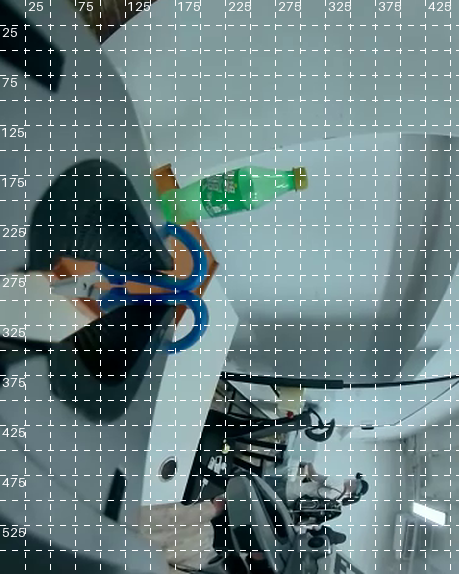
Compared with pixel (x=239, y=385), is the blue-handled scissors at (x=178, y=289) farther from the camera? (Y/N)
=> N
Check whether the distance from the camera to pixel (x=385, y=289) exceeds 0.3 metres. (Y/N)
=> Y
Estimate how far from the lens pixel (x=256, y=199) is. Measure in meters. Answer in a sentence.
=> The range from the camera to pixel (x=256, y=199) is 0.240 metres.
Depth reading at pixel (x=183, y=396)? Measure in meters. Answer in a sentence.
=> Along the camera's viewing axis, pixel (x=183, y=396) is 0.430 metres out.
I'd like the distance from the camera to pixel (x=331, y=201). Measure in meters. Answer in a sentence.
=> The camera sees pixel (x=331, y=201) at a depth of 0.479 metres.
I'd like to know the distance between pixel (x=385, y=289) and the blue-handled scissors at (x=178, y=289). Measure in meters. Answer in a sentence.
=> The distance of pixel (x=385, y=289) from the blue-handled scissors at (x=178, y=289) is about 0.817 metres.
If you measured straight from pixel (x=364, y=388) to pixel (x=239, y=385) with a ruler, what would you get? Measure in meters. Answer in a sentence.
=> Between pixel (x=364, y=388) and pixel (x=239, y=385), the distance is 1.560 metres.
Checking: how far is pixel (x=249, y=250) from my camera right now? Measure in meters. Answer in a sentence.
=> In camera coordinates, pixel (x=249, y=250) has a depth of 0.708 metres.
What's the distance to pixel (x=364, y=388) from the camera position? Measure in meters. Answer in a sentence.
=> Pixel (x=364, y=388) is at a depth of 0.614 metres.
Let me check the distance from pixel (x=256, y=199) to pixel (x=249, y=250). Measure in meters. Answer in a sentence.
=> Pixel (x=256, y=199) and pixel (x=249, y=250) sit about 0.470 metres from each other.
